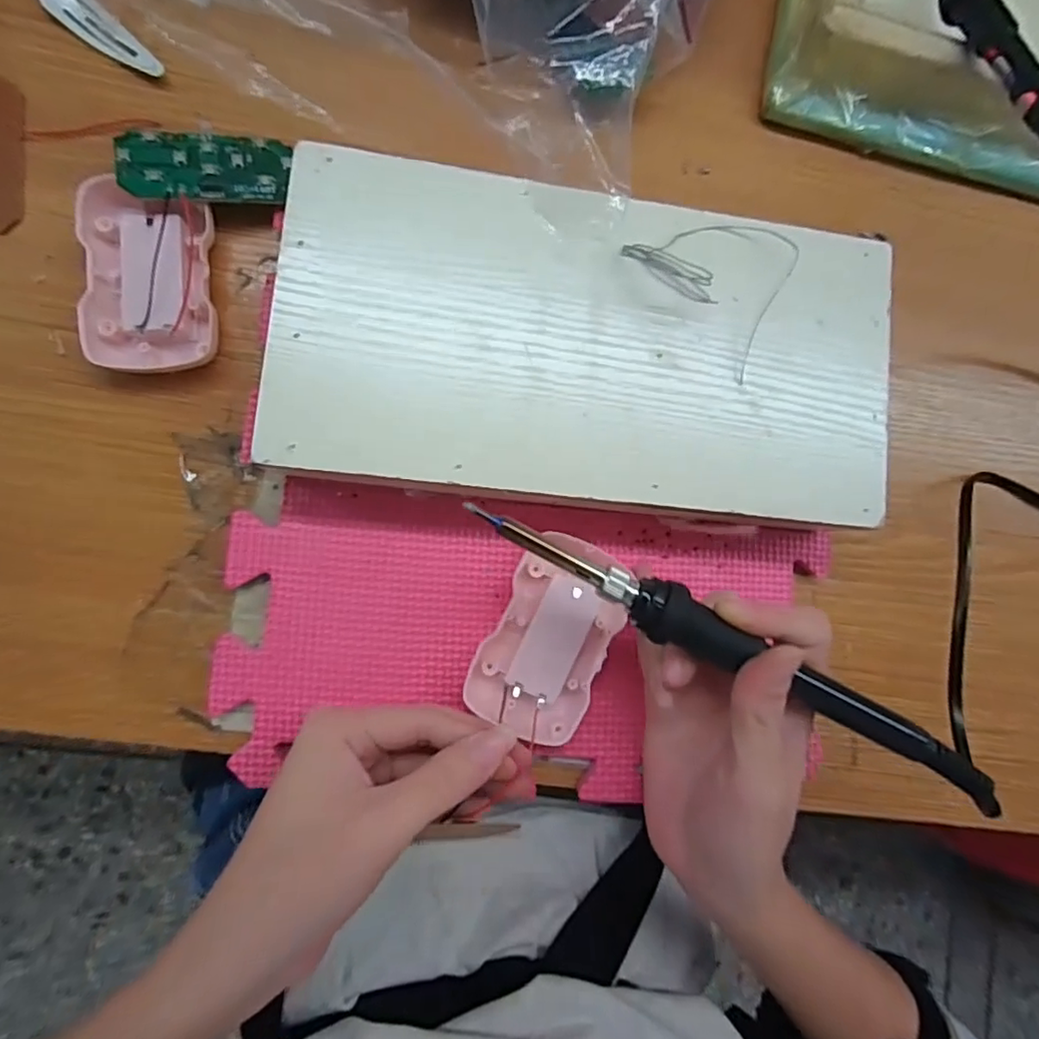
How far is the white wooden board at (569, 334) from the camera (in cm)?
24.7
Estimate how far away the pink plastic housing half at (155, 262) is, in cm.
26.5
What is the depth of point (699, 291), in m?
0.24
